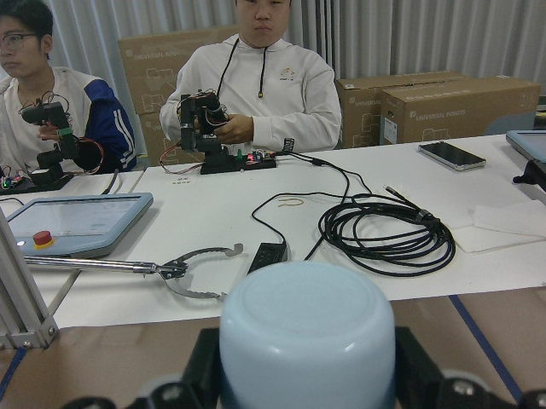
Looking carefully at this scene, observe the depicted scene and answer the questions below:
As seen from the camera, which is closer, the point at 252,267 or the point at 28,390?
the point at 28,390

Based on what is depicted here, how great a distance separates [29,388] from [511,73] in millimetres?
3703

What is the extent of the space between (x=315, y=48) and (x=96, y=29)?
1.61 metres

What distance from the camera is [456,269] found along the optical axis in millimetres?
606

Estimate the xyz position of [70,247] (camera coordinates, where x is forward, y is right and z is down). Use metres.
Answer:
(0.689, -0.355, 0.075)

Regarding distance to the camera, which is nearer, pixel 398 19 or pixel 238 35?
pixel 238 35

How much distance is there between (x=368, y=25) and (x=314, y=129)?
2.13 meters

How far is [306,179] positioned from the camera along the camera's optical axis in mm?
936

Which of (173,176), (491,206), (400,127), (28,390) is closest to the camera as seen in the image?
(28,390)

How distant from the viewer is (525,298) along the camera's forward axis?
432 millimetres

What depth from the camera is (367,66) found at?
3.10 metres

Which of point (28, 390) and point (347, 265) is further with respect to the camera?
point (347, 265)

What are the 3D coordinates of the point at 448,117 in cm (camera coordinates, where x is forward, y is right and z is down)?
(245.9, 107.5, -54.3)

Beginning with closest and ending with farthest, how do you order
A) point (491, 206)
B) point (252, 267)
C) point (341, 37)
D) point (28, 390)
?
point (28, 390) → point (252, 267) → point (491, 206) → point (341, 37)

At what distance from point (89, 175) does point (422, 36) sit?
9.241 feet

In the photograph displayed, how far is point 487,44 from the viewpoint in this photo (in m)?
3.06

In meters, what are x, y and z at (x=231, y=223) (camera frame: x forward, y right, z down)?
(0.784, -0.085, 0.038)

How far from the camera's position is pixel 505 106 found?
2.48m

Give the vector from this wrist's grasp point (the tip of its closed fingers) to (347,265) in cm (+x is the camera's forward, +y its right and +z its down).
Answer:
(47.9, 10.5, 4.0)

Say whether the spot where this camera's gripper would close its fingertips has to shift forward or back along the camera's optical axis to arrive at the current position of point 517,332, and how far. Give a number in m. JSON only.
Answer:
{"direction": "forward", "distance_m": 0.235}

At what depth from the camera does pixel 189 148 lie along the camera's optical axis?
40.29 inches

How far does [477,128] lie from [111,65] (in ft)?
8.58

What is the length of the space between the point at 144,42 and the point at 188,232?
216.9 centimetres

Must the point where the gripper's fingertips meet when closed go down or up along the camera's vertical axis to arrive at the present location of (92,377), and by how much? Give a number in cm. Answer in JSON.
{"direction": "down", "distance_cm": 11.5}

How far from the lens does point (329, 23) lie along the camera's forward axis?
2949 millimetres

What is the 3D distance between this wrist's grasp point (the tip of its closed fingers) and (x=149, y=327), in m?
0.33

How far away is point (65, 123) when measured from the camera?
1.02 m
